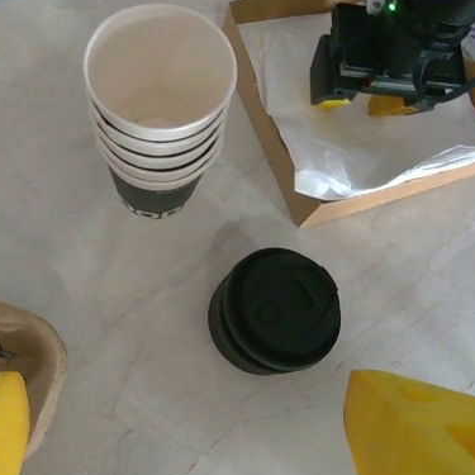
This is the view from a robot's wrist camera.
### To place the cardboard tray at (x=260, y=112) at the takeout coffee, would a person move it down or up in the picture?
down

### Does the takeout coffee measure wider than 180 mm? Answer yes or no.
no

